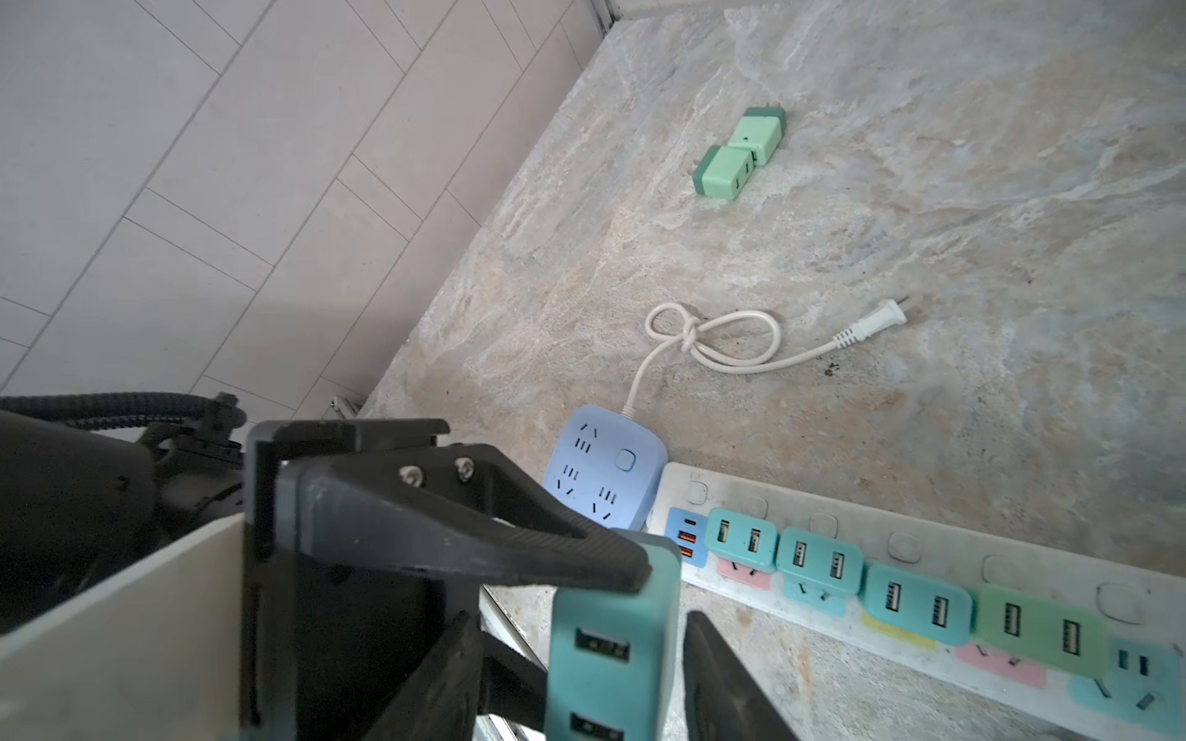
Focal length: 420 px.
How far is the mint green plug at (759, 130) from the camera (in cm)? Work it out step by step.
Actual size ≈ 5.4 cm
Edges: (748, 150), (774, 107)
Size in pixels = √((774 − 748)² + (150 − 107)²) = 50 px
Depth = focal length × actual size / size in pixels = 420 × 5.4 / 50 = 45.4 cm
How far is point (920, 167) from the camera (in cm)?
35.4
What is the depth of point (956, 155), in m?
0.343
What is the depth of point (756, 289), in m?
0.389
